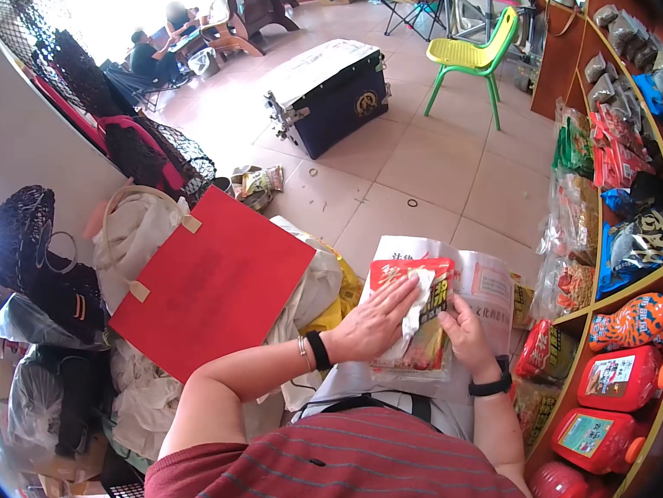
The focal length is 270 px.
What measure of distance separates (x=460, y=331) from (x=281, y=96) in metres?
1.02

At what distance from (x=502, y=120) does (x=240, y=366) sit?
1494 mm

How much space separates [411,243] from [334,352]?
0.769 ft

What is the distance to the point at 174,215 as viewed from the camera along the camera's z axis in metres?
0.64

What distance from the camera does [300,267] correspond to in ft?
2.32

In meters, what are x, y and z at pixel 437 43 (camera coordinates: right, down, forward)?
(0.523, -0.967, 0.919)

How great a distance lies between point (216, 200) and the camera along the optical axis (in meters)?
0.68

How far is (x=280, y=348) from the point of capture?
379 mm

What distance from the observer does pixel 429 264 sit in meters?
0.43

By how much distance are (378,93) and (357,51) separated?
0.24m

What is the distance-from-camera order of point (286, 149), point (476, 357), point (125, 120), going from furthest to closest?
point (286, 149)
point (125, 120)
point (476, 357)

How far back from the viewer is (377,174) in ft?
3.68

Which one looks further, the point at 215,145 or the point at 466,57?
the point at 215,145

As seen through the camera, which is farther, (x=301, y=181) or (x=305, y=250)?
(x=301, y=181)

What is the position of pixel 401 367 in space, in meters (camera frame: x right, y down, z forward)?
(0.117, 0.198, 0.405)

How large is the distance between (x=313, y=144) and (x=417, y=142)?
0.49 m

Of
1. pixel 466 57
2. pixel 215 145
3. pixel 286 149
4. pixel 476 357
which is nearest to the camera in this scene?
pixel 476 357

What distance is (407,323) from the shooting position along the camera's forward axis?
385mm

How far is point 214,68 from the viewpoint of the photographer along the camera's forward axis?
77.67 inches

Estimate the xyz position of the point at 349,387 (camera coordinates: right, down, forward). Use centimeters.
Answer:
(3.4, 24.8, 43.4)

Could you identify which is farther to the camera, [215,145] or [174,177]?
[215,145]

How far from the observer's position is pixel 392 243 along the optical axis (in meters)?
0.49

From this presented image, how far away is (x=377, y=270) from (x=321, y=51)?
110.6 cm
